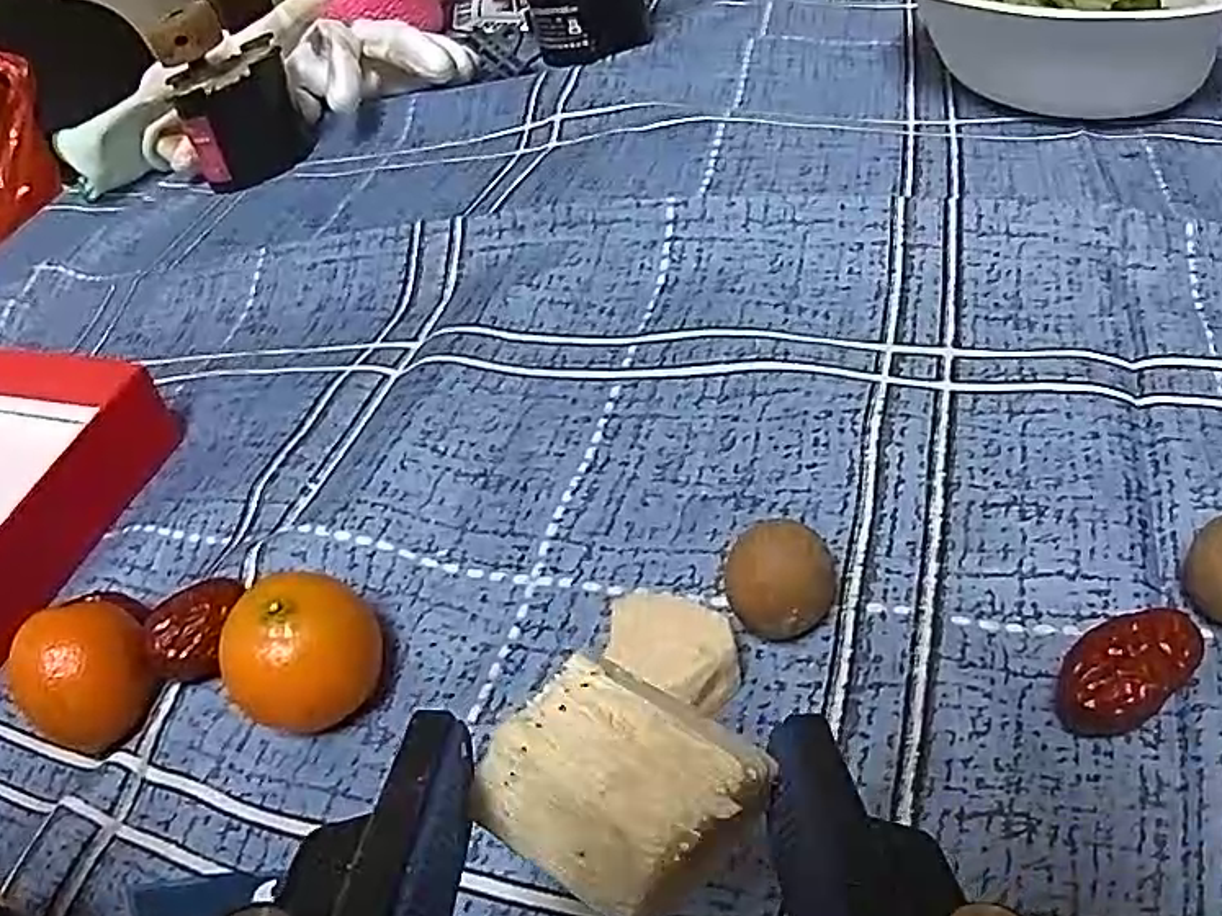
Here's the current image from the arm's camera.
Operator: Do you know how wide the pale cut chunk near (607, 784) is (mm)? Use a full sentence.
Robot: The width across the pale cut chunk near (607, 784) works out to 29 millimeters.
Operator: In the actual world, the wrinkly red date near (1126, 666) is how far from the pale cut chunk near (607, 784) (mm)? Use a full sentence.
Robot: Going straight from the wrinkly red date near (1126, 666) to the pale cut chunk near (607, 784) covers 99 millimeters.
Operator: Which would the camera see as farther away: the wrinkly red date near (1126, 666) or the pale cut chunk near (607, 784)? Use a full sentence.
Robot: For the wrinkly red date near (1126, 666) versus the pale cut chunk near (607, 784), the deeper object is the wrinkly red date.
